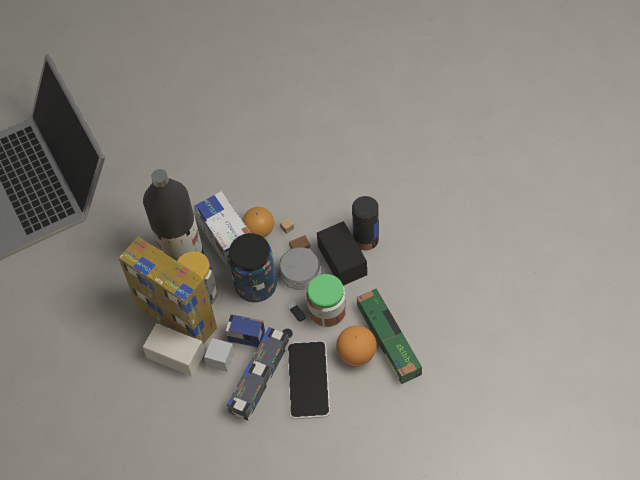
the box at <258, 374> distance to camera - 231 cm
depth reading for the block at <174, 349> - 233 cm
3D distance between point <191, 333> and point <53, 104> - 61 cm
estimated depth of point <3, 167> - 262 cm
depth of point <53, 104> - 256 cm
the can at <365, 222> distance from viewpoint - 238 cm
